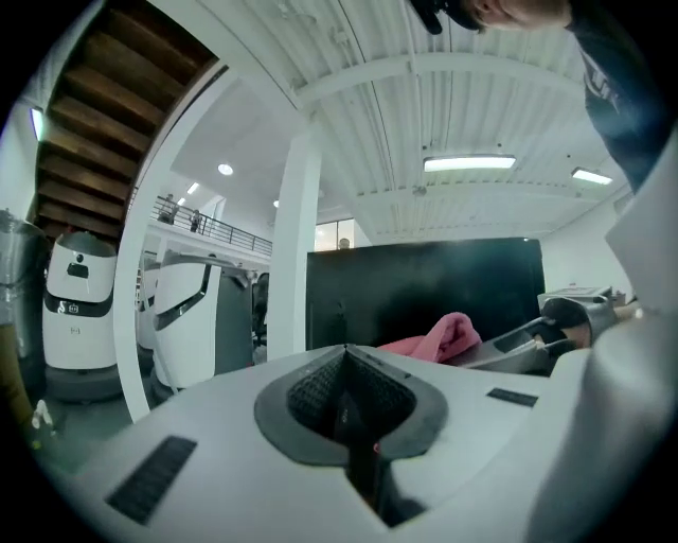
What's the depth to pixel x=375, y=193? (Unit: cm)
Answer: 266
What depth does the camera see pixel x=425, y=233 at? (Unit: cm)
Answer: 411
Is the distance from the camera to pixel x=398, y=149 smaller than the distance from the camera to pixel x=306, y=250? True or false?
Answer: false
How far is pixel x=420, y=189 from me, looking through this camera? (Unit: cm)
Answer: 194
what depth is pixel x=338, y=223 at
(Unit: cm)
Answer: 710
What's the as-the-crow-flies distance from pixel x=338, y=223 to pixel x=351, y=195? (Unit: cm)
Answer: 473
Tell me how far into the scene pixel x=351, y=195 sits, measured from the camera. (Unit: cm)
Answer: 245
